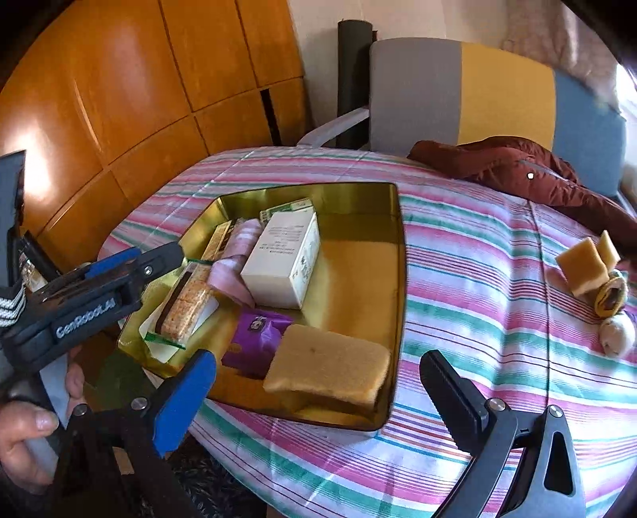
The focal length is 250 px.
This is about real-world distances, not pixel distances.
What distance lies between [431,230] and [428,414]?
21.5 cm

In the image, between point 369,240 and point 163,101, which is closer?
point 369,240

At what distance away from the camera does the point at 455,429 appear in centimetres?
6.6

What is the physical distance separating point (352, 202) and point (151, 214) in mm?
495

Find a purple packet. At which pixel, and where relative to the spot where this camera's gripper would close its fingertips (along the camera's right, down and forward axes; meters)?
(256, 332), offset (-0.052, 0.008, 0.068)

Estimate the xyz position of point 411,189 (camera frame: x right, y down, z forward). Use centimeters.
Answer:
(14.8, -14.1, 34.6)

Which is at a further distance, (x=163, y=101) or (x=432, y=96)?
(x=432, y=96)

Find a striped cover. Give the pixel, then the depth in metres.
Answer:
(477,279), 0.224 metres

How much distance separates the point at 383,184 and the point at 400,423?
258mm

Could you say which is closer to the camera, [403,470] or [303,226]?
[403,470]

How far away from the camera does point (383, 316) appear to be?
22.2 centimetres

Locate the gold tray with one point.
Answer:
(400,279)

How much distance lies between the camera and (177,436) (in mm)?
63

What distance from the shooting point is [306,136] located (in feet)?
2.148

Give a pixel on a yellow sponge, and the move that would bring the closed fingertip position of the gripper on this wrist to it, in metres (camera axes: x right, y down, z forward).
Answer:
[328,368], offset (0.005, 0.017, 0.012)

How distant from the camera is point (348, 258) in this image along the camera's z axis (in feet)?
0.914

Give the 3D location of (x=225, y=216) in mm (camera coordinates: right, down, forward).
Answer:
(-149, -101, 366)

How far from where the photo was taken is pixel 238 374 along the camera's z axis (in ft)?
0.684

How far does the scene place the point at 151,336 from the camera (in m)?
0.202

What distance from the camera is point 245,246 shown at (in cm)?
24.7

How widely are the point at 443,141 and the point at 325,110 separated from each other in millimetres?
772
